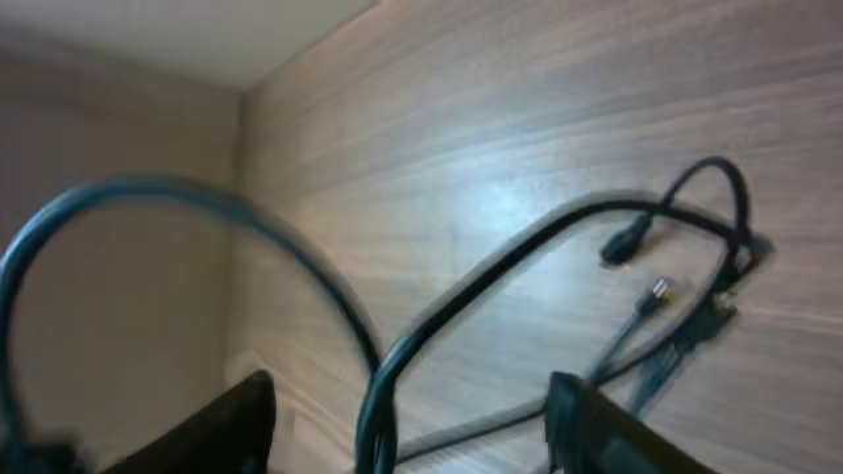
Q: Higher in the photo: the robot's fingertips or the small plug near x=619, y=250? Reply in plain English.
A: The small plug near x=619, y=250 is higher in the photo.
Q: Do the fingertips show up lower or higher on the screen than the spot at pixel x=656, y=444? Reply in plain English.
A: In the image, the fingertips appear higher than the spot at pixel x=656, y=444.
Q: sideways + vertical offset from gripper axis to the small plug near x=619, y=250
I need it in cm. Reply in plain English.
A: To center the small plug near x=619, y=250 on the tool axis, the gripper moves 15.5 centimeters right and 7.6 centimeters down.
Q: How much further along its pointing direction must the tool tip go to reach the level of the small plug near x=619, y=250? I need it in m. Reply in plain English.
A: The fingertips would come level with the small plug near x=619, y=250 after a forward move of 0.224 meters.
